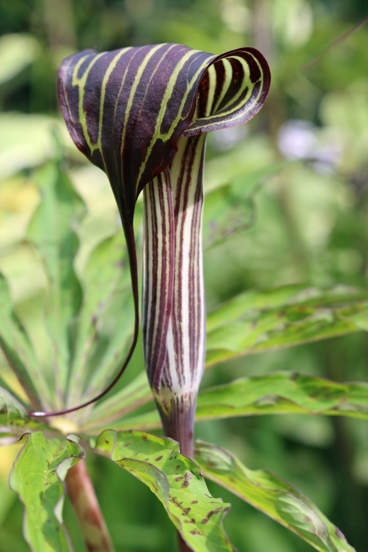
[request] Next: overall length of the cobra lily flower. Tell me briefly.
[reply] In real life, the cobra lily flower is about 122 mm long.
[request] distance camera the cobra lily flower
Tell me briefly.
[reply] In camera coordinates, the cobra lily flower has a depth of 217 mm.
